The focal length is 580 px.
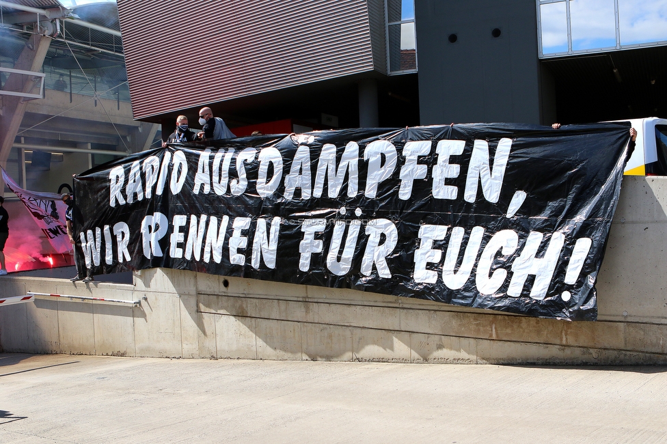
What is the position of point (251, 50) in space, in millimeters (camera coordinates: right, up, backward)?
(-1997, 4187, -14188)

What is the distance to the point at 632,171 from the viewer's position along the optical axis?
24.3ft

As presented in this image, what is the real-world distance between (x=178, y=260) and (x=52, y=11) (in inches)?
675

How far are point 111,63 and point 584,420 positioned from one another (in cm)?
2906

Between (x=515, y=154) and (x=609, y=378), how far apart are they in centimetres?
243

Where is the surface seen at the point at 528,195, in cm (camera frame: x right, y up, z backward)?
(207, 28, -616)

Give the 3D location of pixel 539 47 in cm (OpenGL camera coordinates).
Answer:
(418, 355, -1178)

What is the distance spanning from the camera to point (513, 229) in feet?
20.3

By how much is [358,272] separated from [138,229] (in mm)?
4429

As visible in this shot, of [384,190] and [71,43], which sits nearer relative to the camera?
[384,190]

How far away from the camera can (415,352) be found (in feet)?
23.2

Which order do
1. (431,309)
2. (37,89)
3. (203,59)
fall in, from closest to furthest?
(431,309)
(203,59)
(37,89)

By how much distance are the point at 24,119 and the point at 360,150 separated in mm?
23109

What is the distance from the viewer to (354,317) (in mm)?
7500

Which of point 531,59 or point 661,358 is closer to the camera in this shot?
point 661,358

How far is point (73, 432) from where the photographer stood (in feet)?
17.6

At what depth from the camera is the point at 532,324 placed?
20.6 feet

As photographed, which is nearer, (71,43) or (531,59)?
(531,59)

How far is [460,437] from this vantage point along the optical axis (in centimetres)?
430

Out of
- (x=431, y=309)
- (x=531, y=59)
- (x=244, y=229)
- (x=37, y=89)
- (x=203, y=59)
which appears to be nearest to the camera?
(x=431, y=309)

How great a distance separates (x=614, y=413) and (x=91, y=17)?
2630cm

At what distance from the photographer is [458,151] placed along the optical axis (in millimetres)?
6566

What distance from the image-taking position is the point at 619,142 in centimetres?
577
